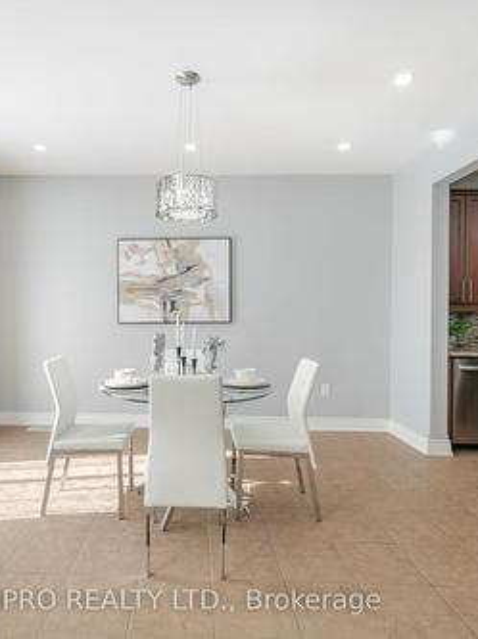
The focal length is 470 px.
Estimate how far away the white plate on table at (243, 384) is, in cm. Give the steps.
Edge pixels: (221, 384), (270, 384)
Actual span ≈ 30.6 cm
Span in the image = 270 − 221 = 49 px
Distance = focal length × actual span ÷ span in the image = 470 × 30.6 ÷ 49 = 293.5 cm
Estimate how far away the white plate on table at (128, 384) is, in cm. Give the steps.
Edge pixels: (101, 385), (148, 383)
Actual span ≈ 29.0 cm
Span in the image = √((148 − 101)² + (385 − 383)²) = 47 px
Distance = focal length × actual span ÷ span in the image = 470 × 29.0 ÷ 47 = 290.0 cm
